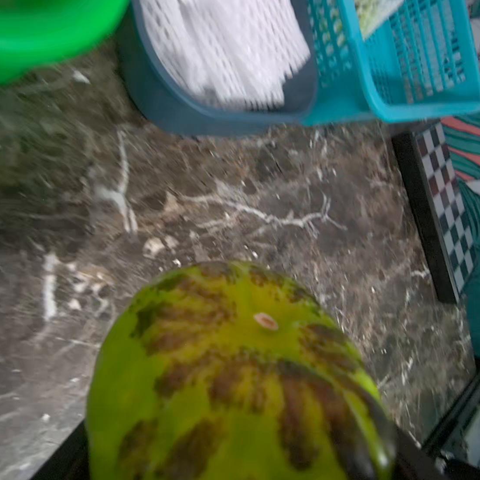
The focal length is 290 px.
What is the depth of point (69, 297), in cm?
18.7
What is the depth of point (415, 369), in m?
0.441
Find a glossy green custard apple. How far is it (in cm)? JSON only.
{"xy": [235, 412], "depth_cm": 4.9}
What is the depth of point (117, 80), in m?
0.221
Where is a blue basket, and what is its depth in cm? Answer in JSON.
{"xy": [404, 76], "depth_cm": 48.8}
